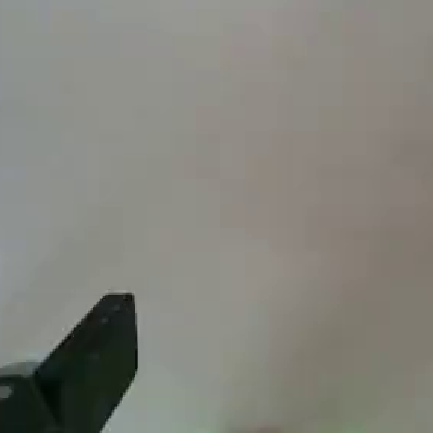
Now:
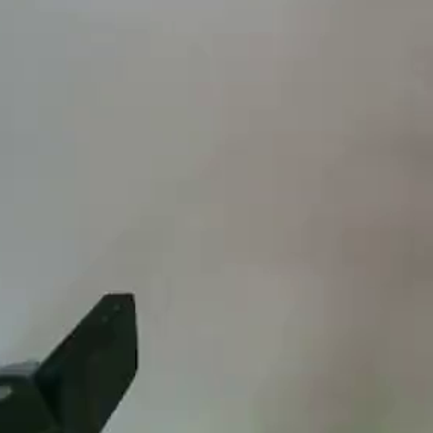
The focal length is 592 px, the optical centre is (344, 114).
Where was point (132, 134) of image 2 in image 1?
[118, 104]
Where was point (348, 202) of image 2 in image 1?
[330, 185]
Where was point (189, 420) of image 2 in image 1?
[161, 391]
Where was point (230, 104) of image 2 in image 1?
[217, 79]
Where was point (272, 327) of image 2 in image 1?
[248, 305]
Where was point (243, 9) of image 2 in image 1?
out of view
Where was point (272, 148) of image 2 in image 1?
[257, 126]
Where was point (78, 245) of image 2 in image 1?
[59, 211]
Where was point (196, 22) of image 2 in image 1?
out of view
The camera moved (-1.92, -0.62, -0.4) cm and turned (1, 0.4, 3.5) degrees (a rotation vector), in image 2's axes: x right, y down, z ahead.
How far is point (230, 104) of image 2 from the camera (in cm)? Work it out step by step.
In image 1: (217, 79)
Lens distortion: small
Corrected for the turn = (217, 79) rotated by (-1, -0.4, -3.5) degrees = (211, 97)
Parallax in x = 211 − 230 = -19 px
Pixels from centre = 211 − 344 = -133 px
Depth = (focal length × move right − pixels from centre × move ahead) ÷ parallax = (592 × (-1.92) − (-133) × (-0.4)) ÷ (-19) = (-1136.64 − 53.2) ÷ (-19) = -1189.84 ÷ (-19) = 62.6 cm
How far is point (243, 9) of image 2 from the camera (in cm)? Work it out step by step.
In image 1: out of view, so can't triangulate
Depth ≈ 59.7 cm
